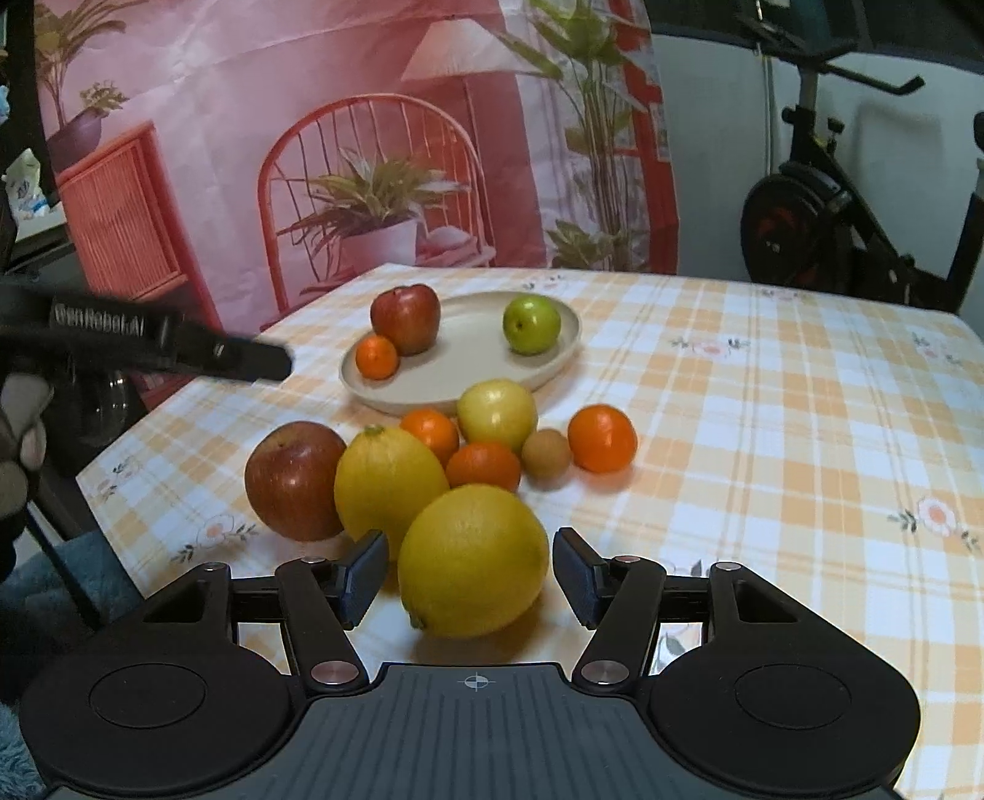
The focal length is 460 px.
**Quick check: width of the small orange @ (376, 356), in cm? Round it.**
4cm

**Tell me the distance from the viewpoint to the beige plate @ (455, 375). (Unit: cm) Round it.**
36cm

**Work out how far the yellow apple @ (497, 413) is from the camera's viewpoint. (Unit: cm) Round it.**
25cm

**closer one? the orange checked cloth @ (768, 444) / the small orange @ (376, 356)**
The orange checked cloth

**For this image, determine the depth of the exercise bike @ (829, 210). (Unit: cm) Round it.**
81cm

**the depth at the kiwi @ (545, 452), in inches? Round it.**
9in

